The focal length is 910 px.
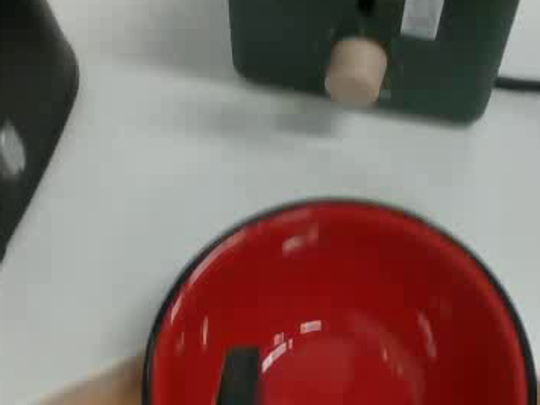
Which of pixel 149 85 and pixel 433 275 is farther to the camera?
pixel 149 85

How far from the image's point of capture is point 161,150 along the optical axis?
474 mm

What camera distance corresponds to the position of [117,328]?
1.408 ft

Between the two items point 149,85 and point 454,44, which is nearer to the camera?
point 454,44

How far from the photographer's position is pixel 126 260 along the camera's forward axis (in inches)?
17.53

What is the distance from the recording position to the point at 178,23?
511 millimetres

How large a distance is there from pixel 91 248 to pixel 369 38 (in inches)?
6.52

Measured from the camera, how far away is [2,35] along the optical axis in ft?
1.306

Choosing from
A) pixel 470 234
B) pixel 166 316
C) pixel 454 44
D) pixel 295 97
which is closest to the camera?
pixel 166 316

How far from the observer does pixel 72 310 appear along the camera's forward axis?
43.4cm

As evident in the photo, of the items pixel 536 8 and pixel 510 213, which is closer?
pixel 510 213

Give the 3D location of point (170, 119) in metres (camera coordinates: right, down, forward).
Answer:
(-0.051, -0.043, 0.483)

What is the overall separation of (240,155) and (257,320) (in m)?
0.100

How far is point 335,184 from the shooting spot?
0.463 metres

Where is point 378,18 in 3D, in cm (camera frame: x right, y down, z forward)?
(4.8, -8.1, 41.0)

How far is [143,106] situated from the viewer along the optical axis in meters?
0.487

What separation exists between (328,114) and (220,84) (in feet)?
0.196

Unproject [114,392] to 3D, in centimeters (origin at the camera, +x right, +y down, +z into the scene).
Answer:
(-7.0, 8.6, 41.2)

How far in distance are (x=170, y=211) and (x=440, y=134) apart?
14.4 cm

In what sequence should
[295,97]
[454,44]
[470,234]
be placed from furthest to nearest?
1. [295,97]
2. [470,234]
3. [454,44]

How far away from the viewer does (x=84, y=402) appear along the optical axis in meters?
0.411

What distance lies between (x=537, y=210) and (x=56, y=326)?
0.788ft

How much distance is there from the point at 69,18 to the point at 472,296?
273 millimetres
